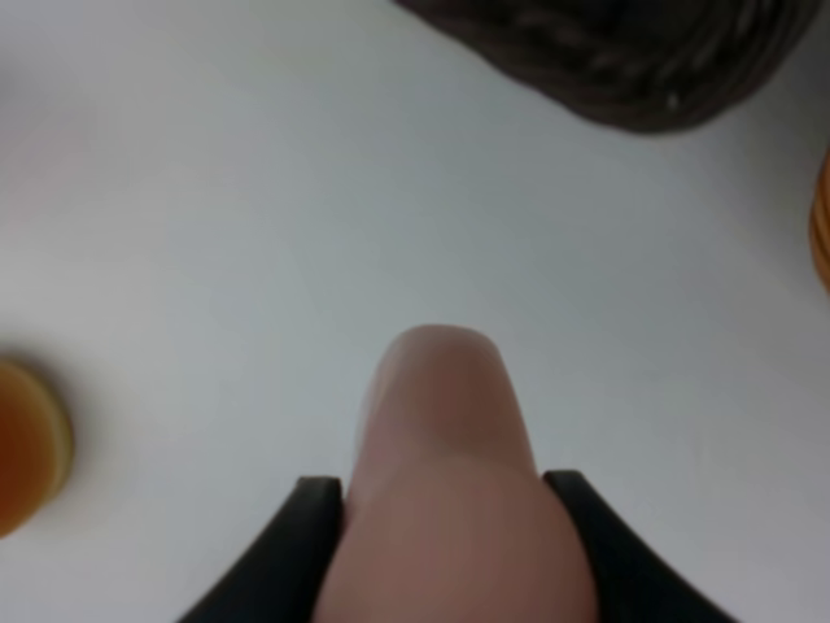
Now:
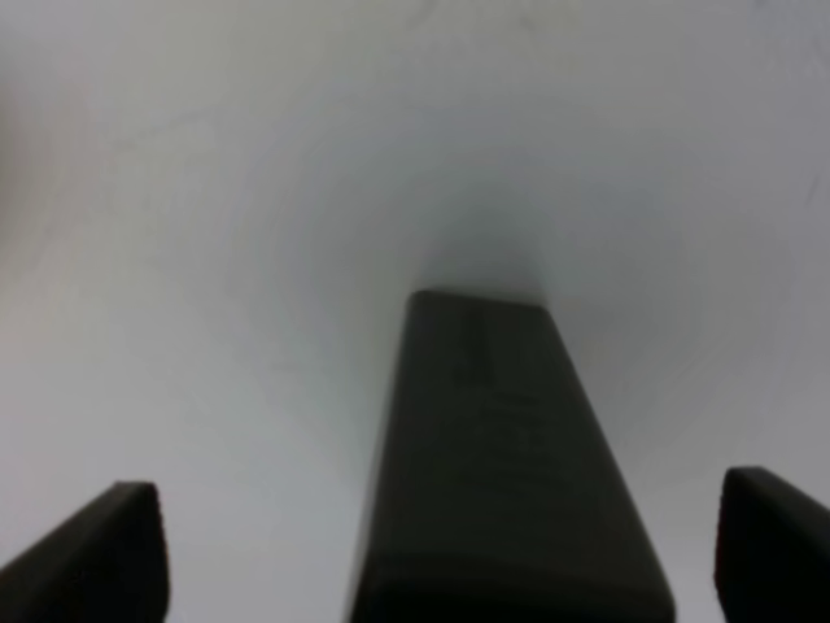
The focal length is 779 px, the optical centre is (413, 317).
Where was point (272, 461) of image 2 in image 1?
out of view
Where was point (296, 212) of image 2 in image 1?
[235, 530]
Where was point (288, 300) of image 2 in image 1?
[212, 576]
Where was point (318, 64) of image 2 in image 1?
[275, 459]
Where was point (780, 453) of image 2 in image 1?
out of view
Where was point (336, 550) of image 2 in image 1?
out of view
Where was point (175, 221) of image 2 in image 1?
[166, 511]
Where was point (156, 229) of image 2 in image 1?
[154, 512]
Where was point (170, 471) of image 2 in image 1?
out of view
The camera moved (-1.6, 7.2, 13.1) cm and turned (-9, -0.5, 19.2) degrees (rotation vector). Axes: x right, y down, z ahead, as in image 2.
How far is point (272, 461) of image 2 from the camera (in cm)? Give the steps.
In image 1: out of view, so can't triangulate
Depth by eye ≈ 18.6 cm
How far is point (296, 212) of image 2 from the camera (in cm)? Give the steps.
In image 1: (235, 530)
Lens distortion: small
Without the rotation = (235, 530) rotated by (9, 0.5, -19.2) degrees = (305, 448)
Disparity in y = 448 - 212 = 236 px
Pixels from centre = 448 - 317 = 131 px
Depth = (focal length × move down - pixels from centre × move ahead) / disparity = (779 × 7.2 - 131 × 13.1) / 236 = (5608.8 - 1716.1) / 236 = 3892.7 / 236 = 16.5 cm
